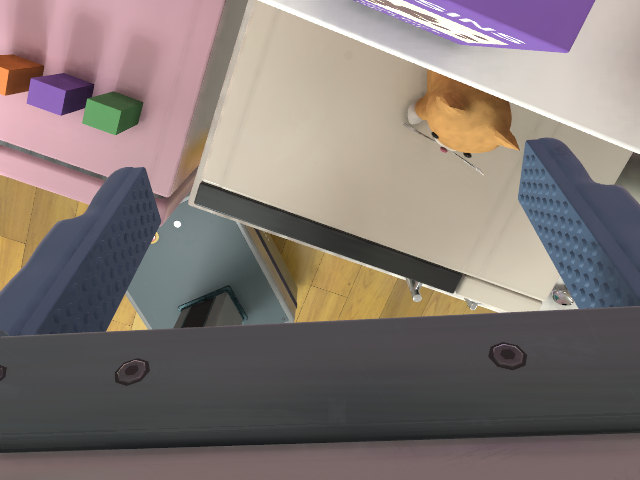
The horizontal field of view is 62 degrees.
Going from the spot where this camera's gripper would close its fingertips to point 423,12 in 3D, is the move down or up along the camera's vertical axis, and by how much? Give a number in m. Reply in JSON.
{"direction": "up", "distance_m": 0.075}

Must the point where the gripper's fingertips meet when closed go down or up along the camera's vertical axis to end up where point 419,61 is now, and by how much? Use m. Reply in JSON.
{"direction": "up", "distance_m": 0.085}

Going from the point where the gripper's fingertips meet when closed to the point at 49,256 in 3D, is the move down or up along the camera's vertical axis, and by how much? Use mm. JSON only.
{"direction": "down", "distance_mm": 21}

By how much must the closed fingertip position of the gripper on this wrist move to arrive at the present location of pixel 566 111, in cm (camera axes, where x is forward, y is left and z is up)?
(15.4, -14.2, 5.8)

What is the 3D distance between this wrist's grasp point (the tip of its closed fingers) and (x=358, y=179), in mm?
472

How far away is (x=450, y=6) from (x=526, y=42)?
1.29 inches

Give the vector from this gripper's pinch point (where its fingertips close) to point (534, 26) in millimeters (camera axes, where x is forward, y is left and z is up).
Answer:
(7, -64, 50)

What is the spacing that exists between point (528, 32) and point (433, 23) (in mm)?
81

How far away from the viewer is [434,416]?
63 mm

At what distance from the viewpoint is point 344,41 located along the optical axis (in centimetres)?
57.5

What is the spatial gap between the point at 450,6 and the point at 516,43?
41mm

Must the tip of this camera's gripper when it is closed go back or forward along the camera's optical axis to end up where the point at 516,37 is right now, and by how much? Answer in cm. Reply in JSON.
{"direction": "forward", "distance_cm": 2.0}

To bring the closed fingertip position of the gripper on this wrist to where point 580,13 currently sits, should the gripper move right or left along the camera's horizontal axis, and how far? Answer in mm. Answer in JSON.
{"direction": "right", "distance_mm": 78}

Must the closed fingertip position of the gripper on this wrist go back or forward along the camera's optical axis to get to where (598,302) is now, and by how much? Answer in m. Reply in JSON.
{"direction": "back", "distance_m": 0.053}

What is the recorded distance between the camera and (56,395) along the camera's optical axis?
0.071 meters

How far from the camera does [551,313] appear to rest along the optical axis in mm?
76

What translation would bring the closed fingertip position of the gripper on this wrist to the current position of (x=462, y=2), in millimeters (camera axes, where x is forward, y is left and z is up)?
(5, -41, 57)

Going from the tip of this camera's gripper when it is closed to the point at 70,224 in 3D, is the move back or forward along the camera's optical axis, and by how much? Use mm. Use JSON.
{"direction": "back", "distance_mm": 29}

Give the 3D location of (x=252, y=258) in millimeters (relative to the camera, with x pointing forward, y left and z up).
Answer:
(1609, 202, -55)

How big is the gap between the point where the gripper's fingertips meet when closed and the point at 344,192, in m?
0.475
